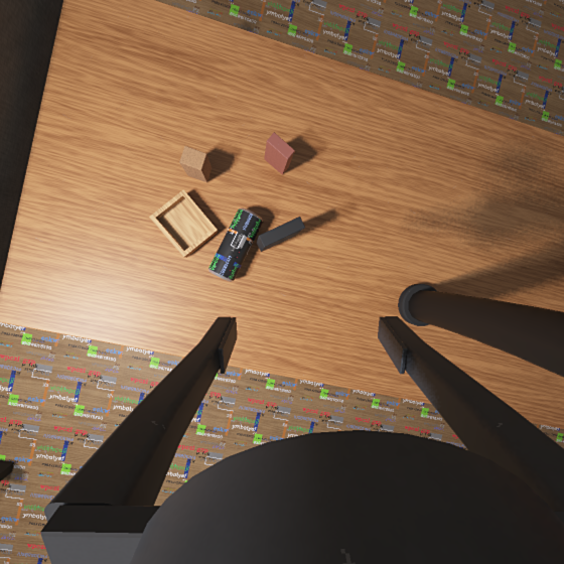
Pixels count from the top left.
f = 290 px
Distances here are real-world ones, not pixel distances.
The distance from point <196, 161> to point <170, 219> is 4.9 inches.
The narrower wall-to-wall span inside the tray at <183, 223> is 2.6 inches.
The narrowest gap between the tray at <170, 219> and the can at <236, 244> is 0.7 inches.
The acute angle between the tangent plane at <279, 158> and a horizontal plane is 89 deg.
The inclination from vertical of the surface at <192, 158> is 90 deg.
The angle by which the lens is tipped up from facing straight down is 7 deg.
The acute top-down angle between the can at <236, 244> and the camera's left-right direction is 63 deg.
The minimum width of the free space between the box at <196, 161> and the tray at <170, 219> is 1.3 inches.
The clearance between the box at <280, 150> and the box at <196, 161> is 4.1 inches.
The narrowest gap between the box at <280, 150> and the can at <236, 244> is 4.0 inches.
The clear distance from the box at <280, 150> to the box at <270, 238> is 4.2 inches.
